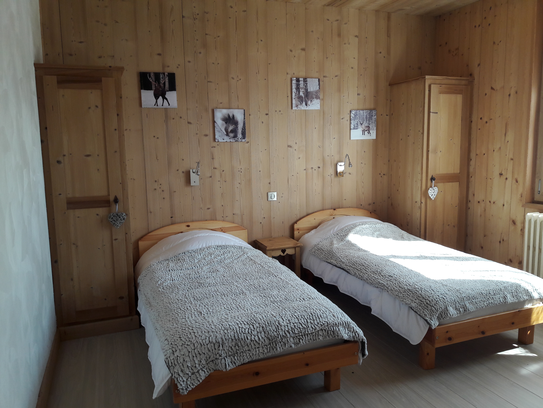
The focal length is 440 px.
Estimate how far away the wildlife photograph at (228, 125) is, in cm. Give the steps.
Edge pixels: (229, 108), (229, 141)
Physical size ≈ 29.1 cm
Size in pixels = 141 - 108 = 33 px
Distance from the camera = focal length * physical size / size in pixels = 440 * 29.1 / 33 = 388.0 cm
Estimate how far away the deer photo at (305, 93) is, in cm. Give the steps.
Edge pixels: (305, 78), (305, 109)
Physical size ≈ 29.7 cm
Size in pixels = 109 - 78 = 31 px
Distance from the camera = focal length * physical size / size in pixels = 440 * 29.7 / 31 = 421.5 cm
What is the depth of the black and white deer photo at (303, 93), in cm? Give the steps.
Edge pixels: (305, 78), (305, 109)
Physical size ≈ 29.8 cm
Size in pixels = 109 - 78 = 31 px
Distance from the camera = focal length * physical size / size in pixels = 440 * 29.8 / 31 = 423.0 cm
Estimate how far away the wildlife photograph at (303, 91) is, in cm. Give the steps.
Edge pixels: (305, 78), (305, 109)
Physical size ≈ 29.7 cm
Size in pixels = 109 - 78 = 31 px
Distance from the camera = focal length * physical size / size in pixels = 440 * 29.7 / 31 = 421.5 cm
